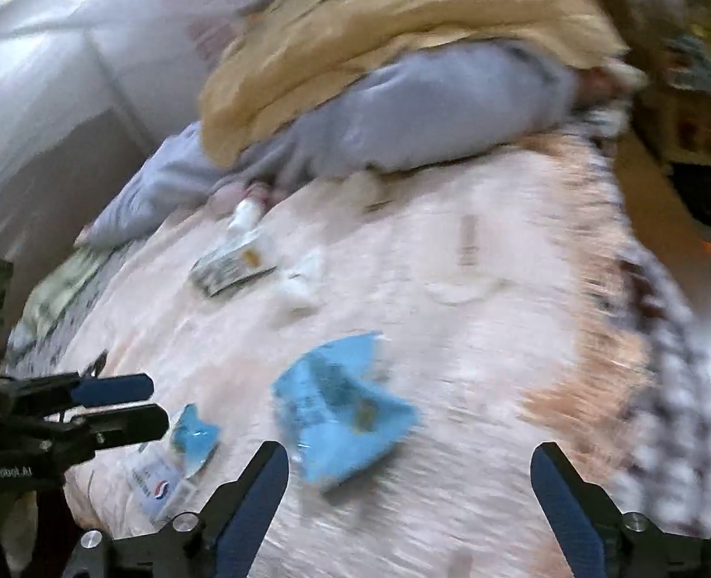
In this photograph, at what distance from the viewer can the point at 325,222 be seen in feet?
1.562

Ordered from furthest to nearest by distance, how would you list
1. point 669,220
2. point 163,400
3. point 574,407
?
point 163,400
point 669,220
point 574,407

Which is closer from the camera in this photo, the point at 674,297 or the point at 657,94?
the point at 674,297

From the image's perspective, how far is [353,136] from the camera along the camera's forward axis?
0.392 meters

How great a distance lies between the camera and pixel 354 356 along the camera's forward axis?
0.228 metres

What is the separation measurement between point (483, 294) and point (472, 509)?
0.147m

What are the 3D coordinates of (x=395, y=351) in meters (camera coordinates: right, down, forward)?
(0.027, 0.043, 0.250)

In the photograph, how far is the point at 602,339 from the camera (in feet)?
0.559

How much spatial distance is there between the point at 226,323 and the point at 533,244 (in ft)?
1.118

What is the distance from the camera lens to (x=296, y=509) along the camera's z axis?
0.183m

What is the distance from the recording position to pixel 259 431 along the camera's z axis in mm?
252

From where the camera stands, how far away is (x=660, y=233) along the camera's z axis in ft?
0.703

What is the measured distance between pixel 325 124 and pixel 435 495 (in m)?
0.455

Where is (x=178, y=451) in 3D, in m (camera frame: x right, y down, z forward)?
(-0.151, 0.125, 0.253)

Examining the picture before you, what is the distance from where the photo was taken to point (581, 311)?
19.4 centimetres

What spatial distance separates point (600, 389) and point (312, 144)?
0.463 m

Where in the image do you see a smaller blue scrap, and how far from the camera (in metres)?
(194, 439), 0.250 metres

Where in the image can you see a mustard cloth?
[413,14]

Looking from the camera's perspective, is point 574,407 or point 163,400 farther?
point 163,400
